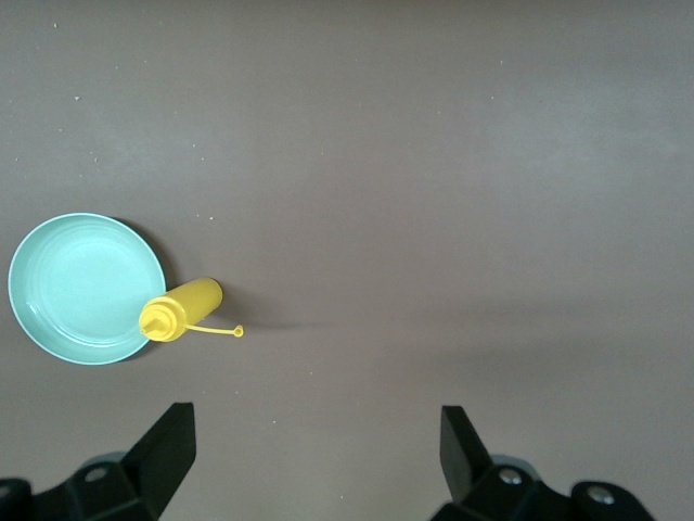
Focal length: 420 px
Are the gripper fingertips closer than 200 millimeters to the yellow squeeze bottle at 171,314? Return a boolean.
false
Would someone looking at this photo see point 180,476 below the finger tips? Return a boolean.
true
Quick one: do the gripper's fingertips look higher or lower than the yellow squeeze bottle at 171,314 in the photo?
lower
